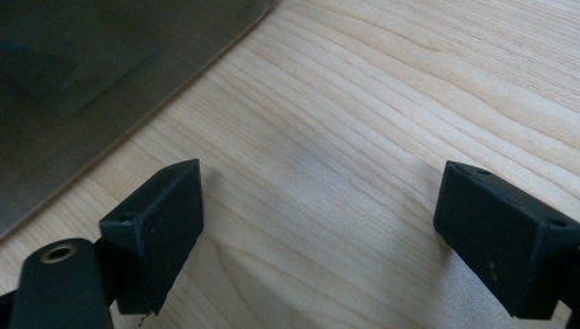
### Camera distance of the spot at (294,233)?
99mm

### Camera-to-spot at (157,243) range?
65mm

### Can you tell how much farther the camera is from the spot at (487,74) than from the spot at (85,280)?
82mm

### What's the range from the camera to the spot at (417,233)?
99mm

